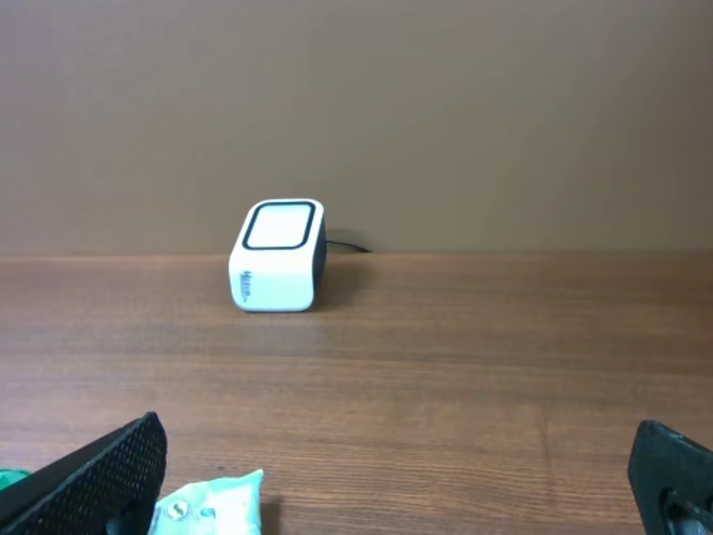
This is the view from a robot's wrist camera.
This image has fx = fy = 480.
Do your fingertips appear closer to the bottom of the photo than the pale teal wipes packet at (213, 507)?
No.
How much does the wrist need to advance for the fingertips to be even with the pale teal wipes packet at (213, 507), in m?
0.115 metres.
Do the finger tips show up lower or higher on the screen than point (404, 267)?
Lower.
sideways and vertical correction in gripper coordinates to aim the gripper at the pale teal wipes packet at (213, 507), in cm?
10.4 centimetres to the left, 16.3 centimetres down.
